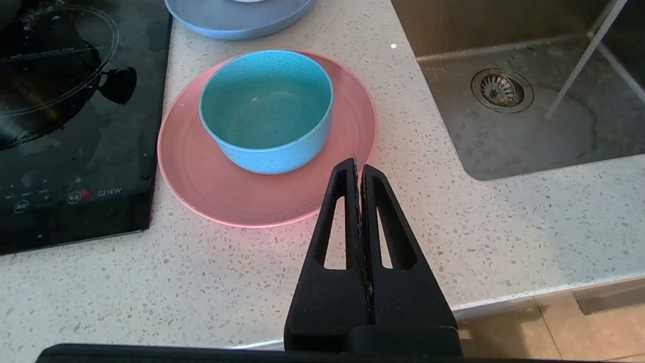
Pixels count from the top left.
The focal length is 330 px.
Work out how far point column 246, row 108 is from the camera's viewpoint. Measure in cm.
34.3 centimetres
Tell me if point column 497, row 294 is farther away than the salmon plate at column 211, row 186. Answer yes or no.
No
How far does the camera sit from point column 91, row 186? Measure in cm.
32.5 centimetres
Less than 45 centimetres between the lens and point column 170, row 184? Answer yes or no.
Yes
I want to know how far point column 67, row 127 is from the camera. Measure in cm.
36.2 centimetres
